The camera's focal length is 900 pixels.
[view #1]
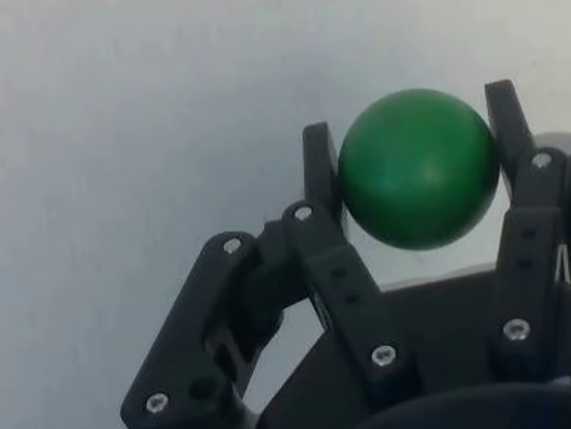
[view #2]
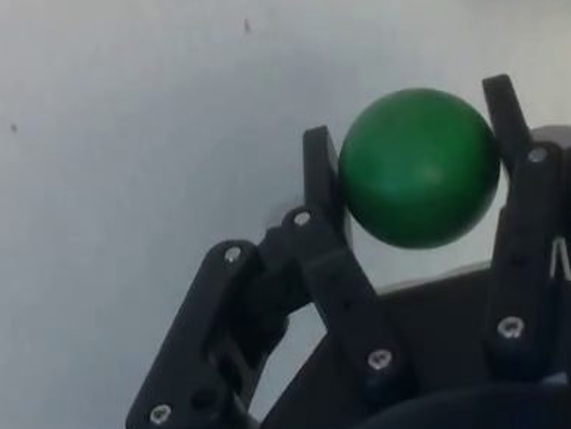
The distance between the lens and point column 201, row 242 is 430 millimetres.
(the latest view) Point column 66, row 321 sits 463 millimetres from the camera.
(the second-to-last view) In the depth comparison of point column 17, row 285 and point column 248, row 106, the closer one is point column 248, row 106.
